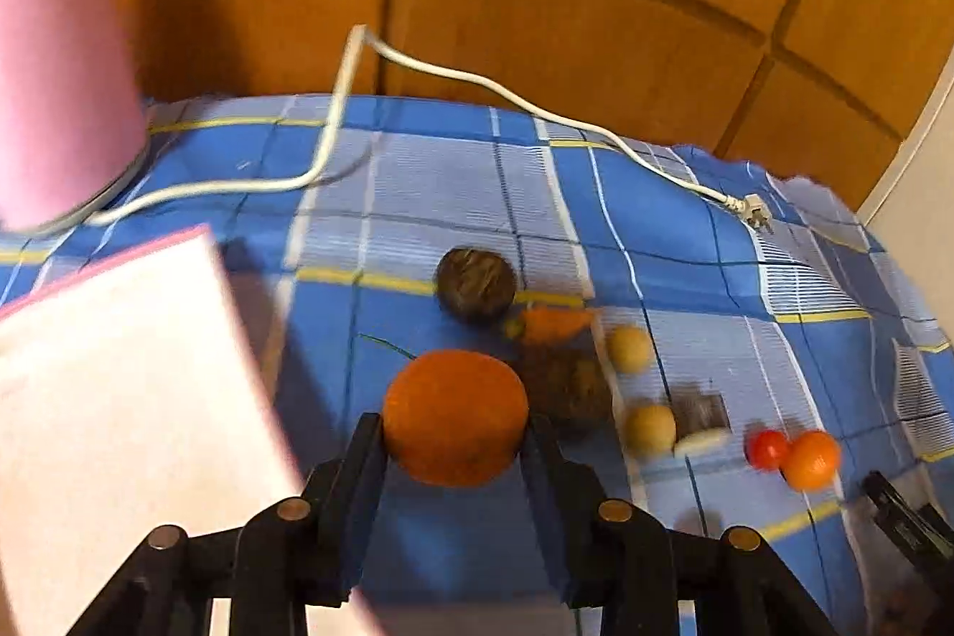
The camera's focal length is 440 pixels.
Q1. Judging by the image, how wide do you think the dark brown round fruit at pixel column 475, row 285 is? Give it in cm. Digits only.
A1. 4.3

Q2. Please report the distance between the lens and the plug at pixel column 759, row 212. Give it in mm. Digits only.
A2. 336

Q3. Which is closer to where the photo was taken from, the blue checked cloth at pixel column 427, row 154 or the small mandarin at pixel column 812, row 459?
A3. small mandarin

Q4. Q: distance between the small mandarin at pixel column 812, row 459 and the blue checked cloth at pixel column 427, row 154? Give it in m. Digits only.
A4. 0.330

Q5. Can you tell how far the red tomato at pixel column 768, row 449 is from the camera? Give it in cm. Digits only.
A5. 19.2

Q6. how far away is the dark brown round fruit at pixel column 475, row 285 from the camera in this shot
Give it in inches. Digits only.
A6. 8.7

